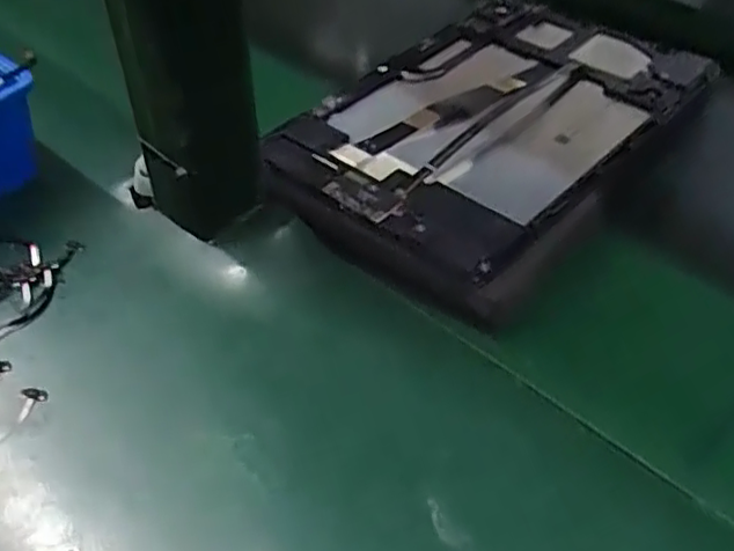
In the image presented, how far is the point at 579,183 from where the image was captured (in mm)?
365

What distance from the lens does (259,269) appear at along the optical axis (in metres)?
0.34

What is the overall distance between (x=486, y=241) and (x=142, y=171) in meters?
0.18

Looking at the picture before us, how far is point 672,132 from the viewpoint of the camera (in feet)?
1.32

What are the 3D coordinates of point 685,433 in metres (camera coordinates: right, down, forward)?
(0.123, 0.061, 0.288)

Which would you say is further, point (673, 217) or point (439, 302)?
point (673, 217)

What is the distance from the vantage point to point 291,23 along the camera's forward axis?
1.02 m

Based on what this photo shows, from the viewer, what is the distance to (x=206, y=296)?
1.109 ft

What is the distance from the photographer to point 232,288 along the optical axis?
33.7 cm

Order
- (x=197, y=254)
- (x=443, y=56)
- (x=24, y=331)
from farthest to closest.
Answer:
(x=443, y=56)
(x=197, y=254)
(x=24, y=331)

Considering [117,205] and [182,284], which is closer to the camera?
[182,284]

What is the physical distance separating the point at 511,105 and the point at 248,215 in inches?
6.09

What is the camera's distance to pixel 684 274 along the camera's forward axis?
340 millimetres

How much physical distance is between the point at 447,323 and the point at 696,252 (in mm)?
127

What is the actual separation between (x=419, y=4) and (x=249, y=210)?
2.562ft

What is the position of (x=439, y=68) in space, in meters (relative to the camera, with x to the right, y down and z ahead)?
(0.044, -0.126, 0.451)

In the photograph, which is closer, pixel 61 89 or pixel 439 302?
pixel 439 302

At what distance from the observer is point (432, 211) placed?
0.35 meters

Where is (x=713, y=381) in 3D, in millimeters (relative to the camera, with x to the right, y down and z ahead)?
(141, 43, 304)

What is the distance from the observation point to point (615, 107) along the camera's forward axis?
417 mm

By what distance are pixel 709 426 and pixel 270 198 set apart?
0.723ft

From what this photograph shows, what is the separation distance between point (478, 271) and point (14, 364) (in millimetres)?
208

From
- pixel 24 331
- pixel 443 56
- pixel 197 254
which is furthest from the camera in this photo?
pixel 443 56
